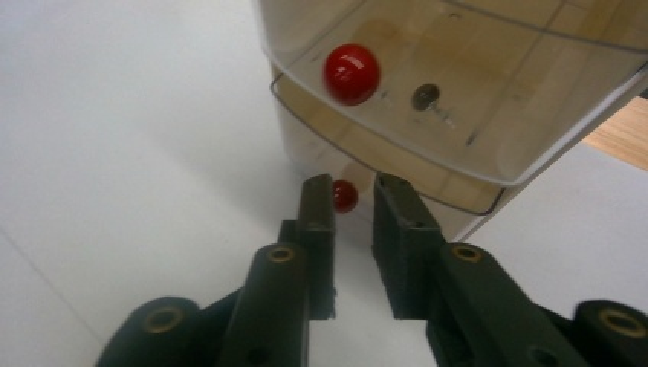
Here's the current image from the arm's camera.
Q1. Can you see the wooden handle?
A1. no

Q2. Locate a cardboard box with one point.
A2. no cardboard box in this image

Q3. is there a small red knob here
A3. yes

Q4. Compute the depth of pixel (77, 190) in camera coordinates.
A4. 23.8 centimeters

